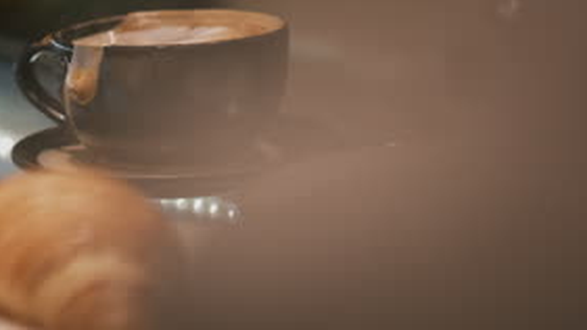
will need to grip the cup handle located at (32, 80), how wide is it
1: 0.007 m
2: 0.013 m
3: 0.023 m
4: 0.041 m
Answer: 3
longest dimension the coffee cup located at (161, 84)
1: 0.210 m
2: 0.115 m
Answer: 2
